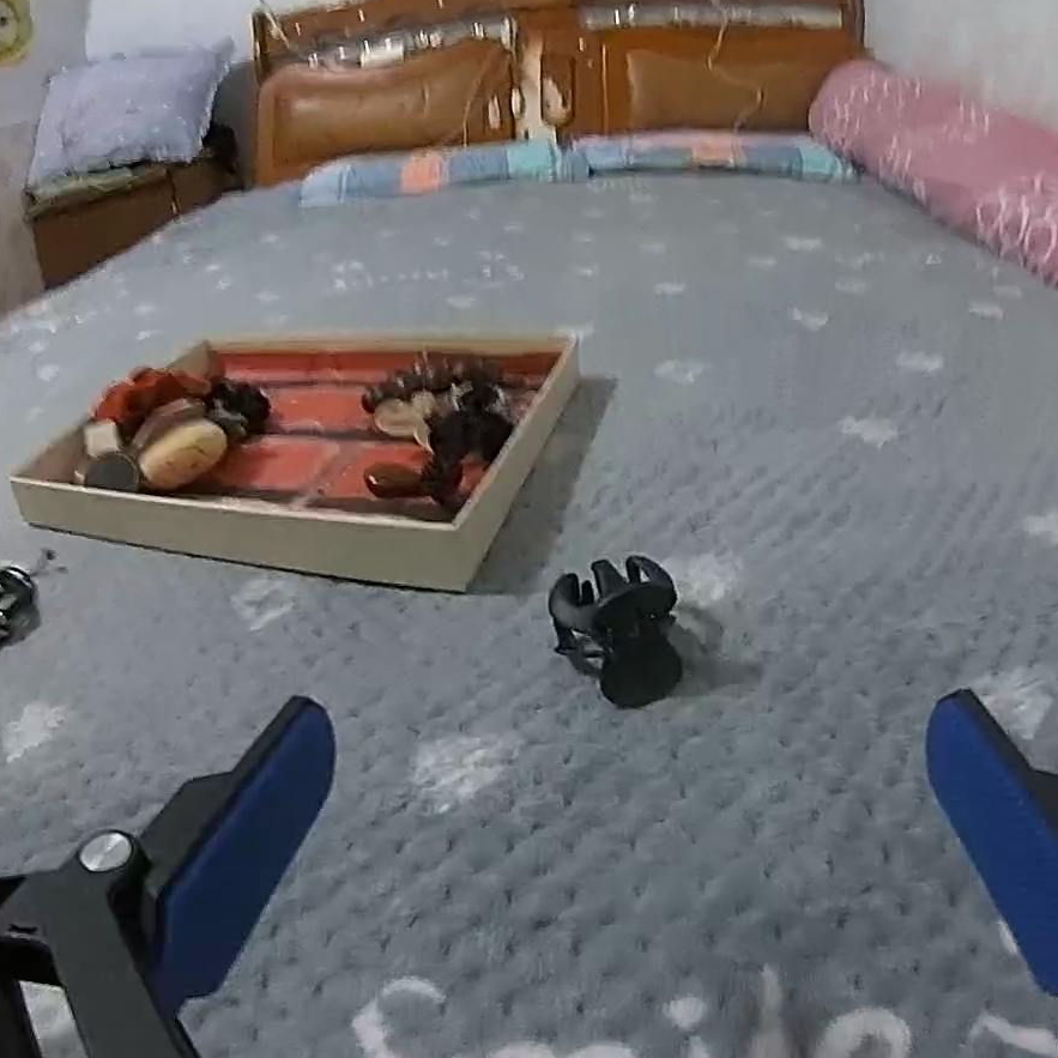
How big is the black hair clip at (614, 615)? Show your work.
Physical span ≈ 5.4 cm
Edges: (608, 561), (626, 707)
Span in pixels = √((626 − 608)² + (707 − 561)²) = 147 px
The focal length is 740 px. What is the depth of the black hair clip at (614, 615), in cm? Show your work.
Depth = focal length × physical span / span in pixels = 740 × 5.4 / 147 = 27.2 cm
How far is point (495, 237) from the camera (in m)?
0.994
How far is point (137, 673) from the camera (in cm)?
26.0
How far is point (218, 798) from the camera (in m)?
0.077
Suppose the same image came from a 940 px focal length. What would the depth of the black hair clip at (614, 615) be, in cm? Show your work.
Depth = focal length × physical span / span in pixels = 940 × 5.4 / 147 = 34.5 cm
